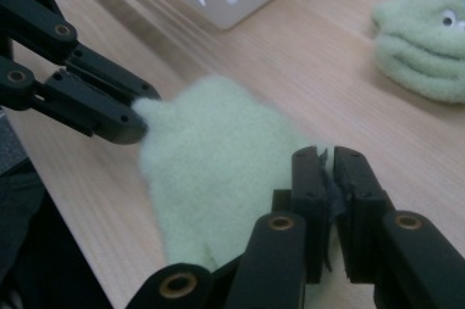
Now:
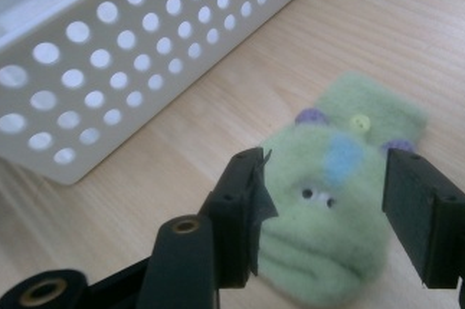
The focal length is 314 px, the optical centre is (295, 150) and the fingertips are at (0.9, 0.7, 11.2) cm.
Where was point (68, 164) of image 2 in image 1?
[231, 5]
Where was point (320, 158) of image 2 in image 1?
out of view
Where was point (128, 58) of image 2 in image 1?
out of view
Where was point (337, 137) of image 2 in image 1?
out of view
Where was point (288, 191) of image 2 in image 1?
[434, 14]
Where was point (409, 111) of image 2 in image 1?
out of view
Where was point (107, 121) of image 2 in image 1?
out of view
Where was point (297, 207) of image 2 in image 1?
[440, 28]
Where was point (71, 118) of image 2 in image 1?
out of view
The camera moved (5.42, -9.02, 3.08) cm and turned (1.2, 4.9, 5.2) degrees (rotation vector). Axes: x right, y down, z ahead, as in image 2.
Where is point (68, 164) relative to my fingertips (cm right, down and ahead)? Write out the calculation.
Same point in image 1: (231, 5)
Lens distortion: small
Corrected for the turn = (231, 5) rotated by (-1.2, -4.9, -5.2) degrees = (190, 17)
Parallax in y = 17 - 164 = -147 px
Pixels from centre = 17 - 150 = -133 px
Depth = (focal length · move down - pixels from centre · move ahead) / parallax = (314 · (-9.02) - (-133) · 3.08) / (-147) = (-2832.28 - (-409.64)) / (-147) = -2422.64 / (-147) = 16.5 cm
Right of the camera ≈ -12.1 cm
Down from the camera ≈ 0.7 cm
Offset = (right, down, depth) - fingertips = (-12.1, 0.7, 16.5) - (0.9, 0.7, 11.2) = (-13.0, 0.0, 5.3) cm
Between the fingers? no
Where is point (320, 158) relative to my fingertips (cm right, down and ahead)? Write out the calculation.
Same point in image 1: out of view, so can't triangulate
Depth by eye ≈ 14.1 cm
Right of the camera = (x - centre x) · depth / focal length = (320 - 295) · 14.1 / 314 = 1.1 cm
Down from the camera = (y - centre y) · depth / focal length = (158 - 150) · 14.1 / 314 = 0.4 cm
Offset = (right, down, depth) - fingertips = (1.1, 0.4, 14.1) - (0.9, 0.7, 11.2) = (0.2, -0.3, 2.9) cm
Between the fingers? no
